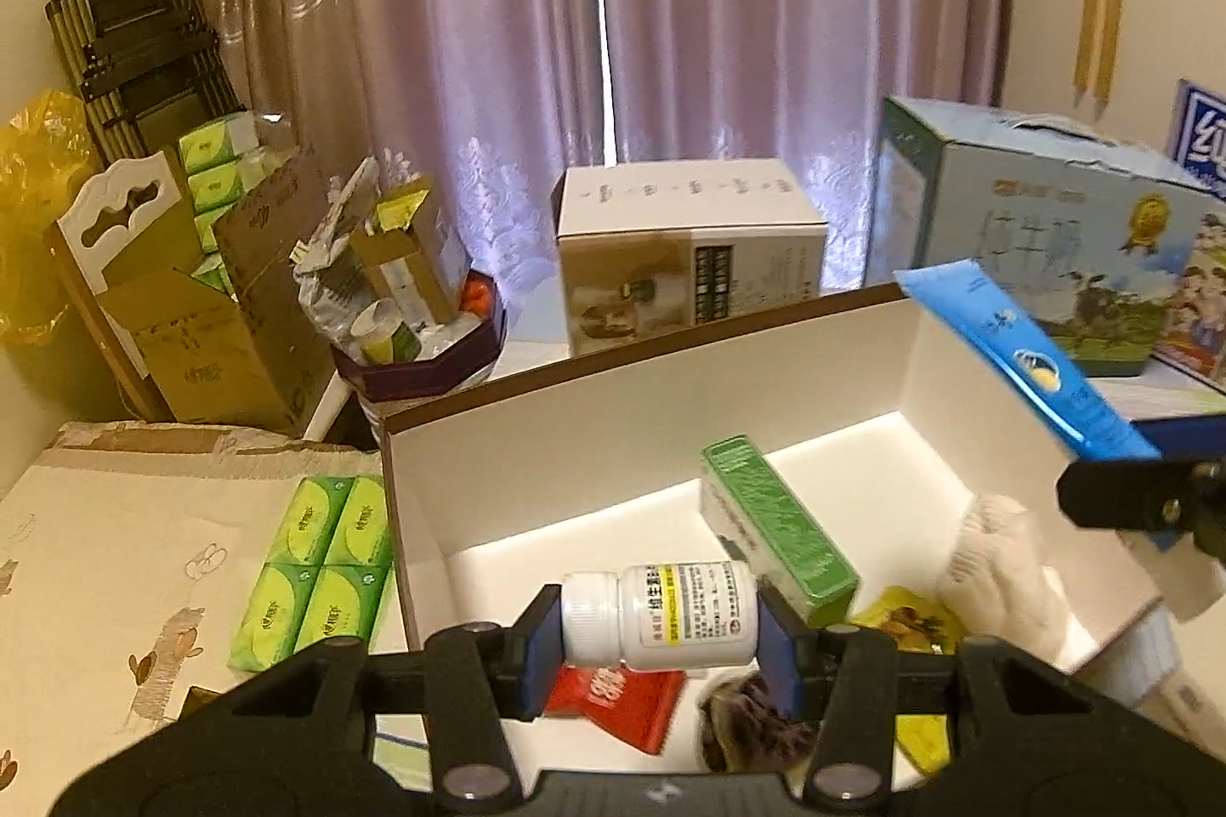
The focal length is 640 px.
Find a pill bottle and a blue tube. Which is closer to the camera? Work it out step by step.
Pill bottle: pixel (659, 614), depth ≈ 14.1 cm
Blue tube: pixel (961, 296), depth ≈ 18.6 cm
Compare the depths: 14.1 < 18.6
Closer: pill bottle
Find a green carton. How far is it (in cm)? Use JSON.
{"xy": [748, 507], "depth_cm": 32.6}
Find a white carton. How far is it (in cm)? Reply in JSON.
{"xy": [574, 456], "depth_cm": 35.9}
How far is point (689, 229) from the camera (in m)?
0.396
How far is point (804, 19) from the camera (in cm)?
108.1
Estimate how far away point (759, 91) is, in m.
1.206
